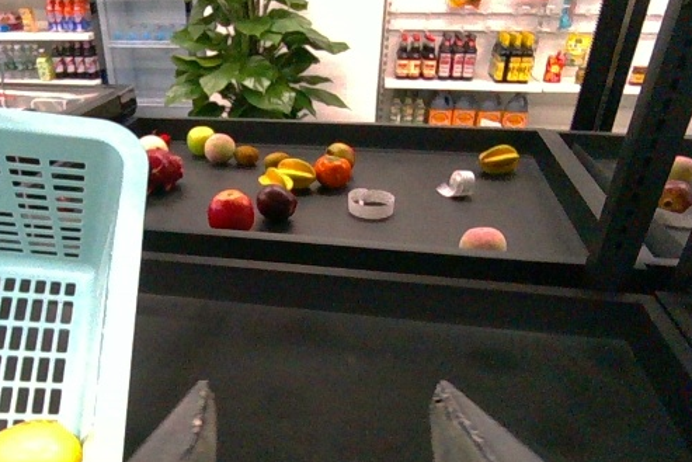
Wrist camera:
Do you need to move left to be aligned with the mango? Answer: Yep
What is the depth gap between the gripper fingertips and the mango, along the approach direction only? Answer in centimetres. Leave out the unit. Answer: 19.5
